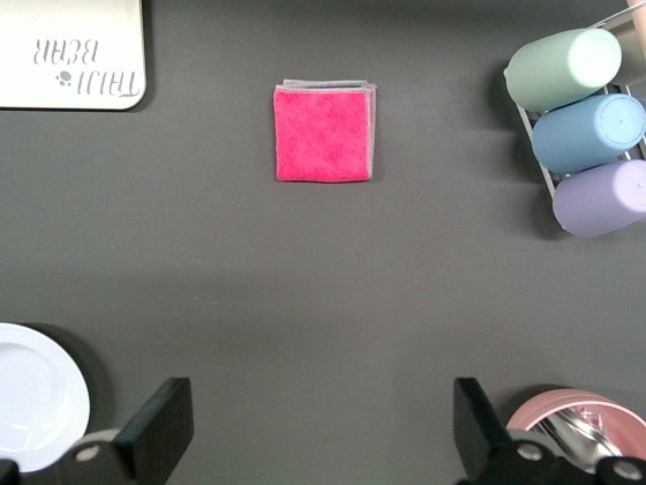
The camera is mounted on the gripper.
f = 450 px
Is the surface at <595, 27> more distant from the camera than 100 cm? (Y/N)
N
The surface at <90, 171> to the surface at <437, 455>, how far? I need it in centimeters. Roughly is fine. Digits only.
62
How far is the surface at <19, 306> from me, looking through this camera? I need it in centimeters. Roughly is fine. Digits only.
64
